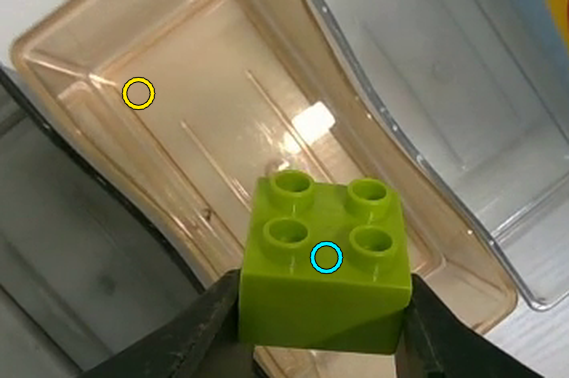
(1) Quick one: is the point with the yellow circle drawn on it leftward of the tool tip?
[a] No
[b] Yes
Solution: [b]
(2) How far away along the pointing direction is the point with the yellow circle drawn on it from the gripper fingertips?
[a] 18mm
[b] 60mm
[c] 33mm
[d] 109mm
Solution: [d]
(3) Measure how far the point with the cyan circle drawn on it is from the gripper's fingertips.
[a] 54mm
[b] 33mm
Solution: [b]
